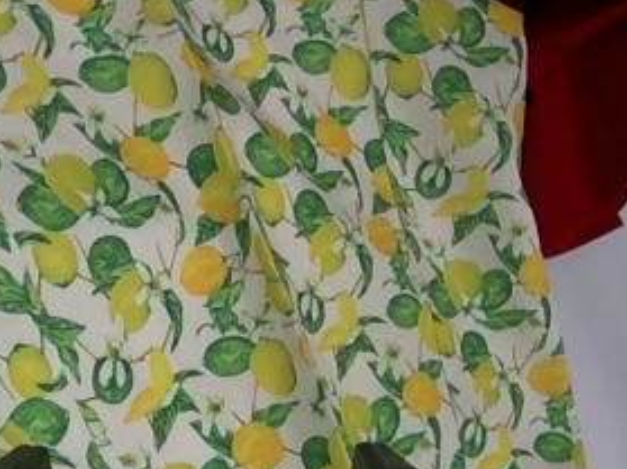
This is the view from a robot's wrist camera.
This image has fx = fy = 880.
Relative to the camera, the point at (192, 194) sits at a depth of 14.2 inches.
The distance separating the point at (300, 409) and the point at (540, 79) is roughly 8.4 inches.
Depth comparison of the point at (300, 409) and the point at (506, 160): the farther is the point at (506, 160).
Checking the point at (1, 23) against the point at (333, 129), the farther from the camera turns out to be the point at (333, 129).
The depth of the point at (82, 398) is 12.1 inches.
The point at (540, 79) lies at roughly 18.1 inches from the camera.
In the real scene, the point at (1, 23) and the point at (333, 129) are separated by 6.2 inches, point to point.
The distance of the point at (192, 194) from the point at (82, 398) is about 3.9 inches.
